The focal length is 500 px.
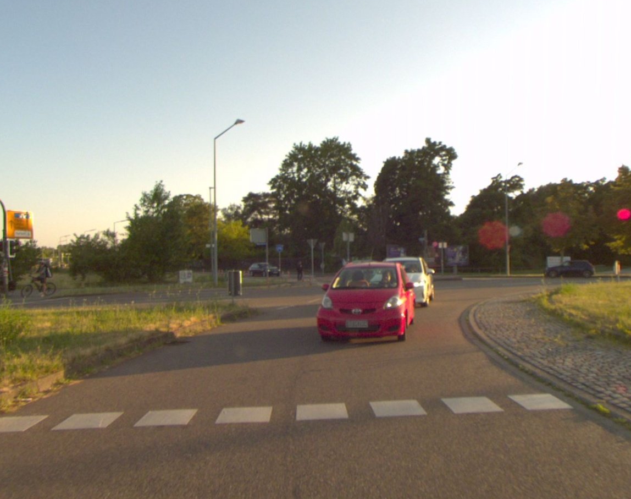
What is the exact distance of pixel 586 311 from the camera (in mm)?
11526

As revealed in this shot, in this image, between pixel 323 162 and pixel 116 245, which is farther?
pixel 323 162

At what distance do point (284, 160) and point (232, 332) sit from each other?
225 feet

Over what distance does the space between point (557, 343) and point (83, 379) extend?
24.7 feet

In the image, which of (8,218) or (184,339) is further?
(8,218)

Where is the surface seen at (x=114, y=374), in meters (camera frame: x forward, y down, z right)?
(7.68, 1.90, -3.05)

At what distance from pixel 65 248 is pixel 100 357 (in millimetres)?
65180

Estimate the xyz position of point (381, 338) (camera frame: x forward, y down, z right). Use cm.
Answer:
(863, 154, 115)

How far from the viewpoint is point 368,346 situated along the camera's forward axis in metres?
9.26

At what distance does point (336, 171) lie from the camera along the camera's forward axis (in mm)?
72133

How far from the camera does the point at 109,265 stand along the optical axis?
3514 centimetres

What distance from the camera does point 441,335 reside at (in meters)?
10.4

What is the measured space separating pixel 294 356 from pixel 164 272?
106 ft

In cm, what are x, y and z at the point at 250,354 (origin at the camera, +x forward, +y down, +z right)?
(882, 185, -114)

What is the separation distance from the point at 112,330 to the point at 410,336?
20.8ft

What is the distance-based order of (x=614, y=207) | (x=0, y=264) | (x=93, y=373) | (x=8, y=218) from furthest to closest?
(x=614, y=207) > (x=0, y=264) > (x=8, y=218) > (x=93, y=373)

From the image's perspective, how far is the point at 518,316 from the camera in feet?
40.6

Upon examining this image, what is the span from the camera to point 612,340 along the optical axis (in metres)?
8.10

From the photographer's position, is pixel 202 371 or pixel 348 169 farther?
pixel 348 169

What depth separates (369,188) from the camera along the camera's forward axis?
259ft

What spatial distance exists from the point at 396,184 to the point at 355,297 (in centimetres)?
5275

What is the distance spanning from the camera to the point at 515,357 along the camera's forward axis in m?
7.61

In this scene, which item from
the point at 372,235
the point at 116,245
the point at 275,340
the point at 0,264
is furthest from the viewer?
the point at 372,235
